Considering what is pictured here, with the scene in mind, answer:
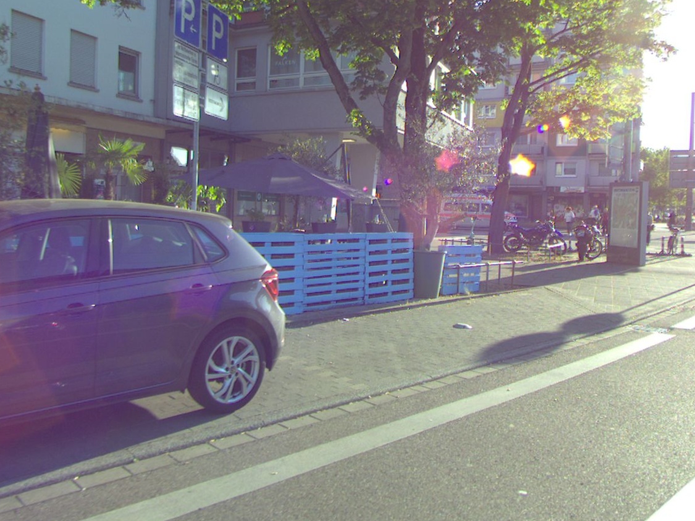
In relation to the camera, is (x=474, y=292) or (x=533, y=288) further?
(x=533, y=288)

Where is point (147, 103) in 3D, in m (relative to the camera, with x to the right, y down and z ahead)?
(-6.61, -5.00, 19.44)

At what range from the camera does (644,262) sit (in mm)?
18093

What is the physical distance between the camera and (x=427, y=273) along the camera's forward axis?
988 cm

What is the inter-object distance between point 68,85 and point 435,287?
12406 mm

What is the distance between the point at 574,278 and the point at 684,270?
4533 mm

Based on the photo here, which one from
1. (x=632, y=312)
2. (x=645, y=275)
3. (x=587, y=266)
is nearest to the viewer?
(x=632, y=312)

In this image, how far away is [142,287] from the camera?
3836 millimetres

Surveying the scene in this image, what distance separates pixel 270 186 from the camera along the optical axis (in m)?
8.21

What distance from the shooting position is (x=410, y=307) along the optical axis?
29.6 ft

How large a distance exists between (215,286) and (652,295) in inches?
396

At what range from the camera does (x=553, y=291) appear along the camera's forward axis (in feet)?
38.4

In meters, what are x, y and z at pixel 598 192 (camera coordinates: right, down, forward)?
(24.08, -6.41, 62.42)

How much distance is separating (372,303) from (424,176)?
91.3 inches

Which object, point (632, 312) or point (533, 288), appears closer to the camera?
point (632, 312)

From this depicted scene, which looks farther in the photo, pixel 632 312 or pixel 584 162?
pixel 584 162

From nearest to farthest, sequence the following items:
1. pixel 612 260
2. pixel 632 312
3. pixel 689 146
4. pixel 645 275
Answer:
pixel 632 312, pixel 645 275, pixel 612 260, pixel 689 146

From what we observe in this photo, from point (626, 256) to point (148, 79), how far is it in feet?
51.4

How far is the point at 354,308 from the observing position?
27.5 ft

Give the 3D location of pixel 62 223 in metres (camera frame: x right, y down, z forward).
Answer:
(-1.79, -0.21, 3.66)

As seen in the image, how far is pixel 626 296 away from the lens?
37.9 ft

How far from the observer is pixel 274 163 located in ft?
30.0

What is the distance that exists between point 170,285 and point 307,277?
412 centimetres
